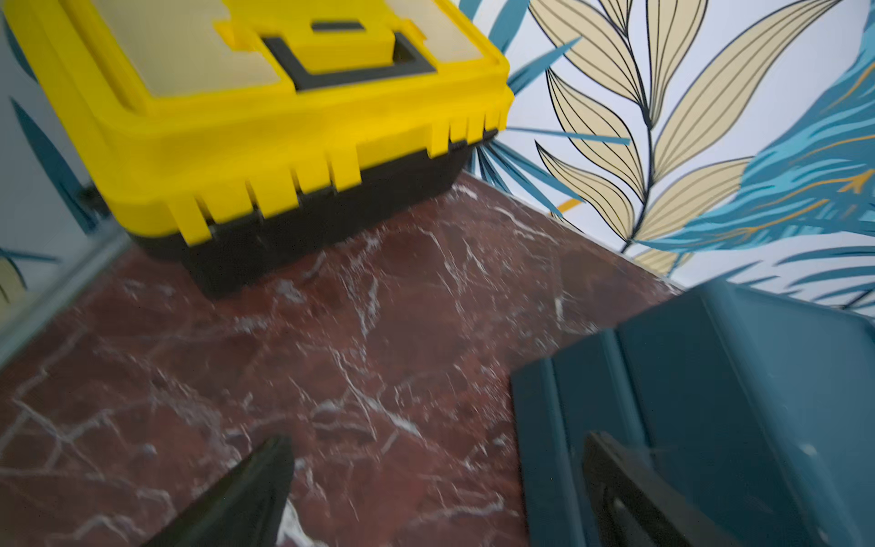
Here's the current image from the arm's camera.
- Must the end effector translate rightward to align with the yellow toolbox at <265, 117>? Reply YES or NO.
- NO
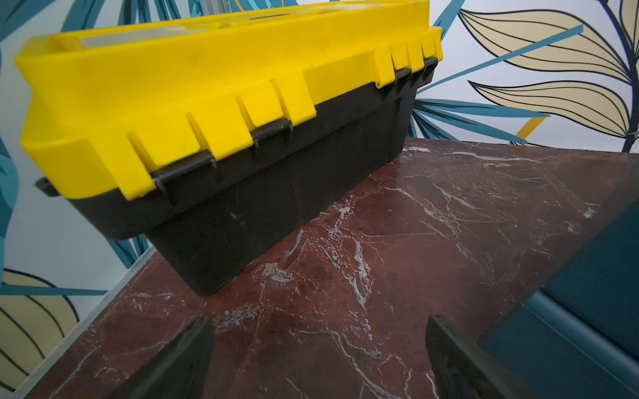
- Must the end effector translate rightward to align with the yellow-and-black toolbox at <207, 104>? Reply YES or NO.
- NO
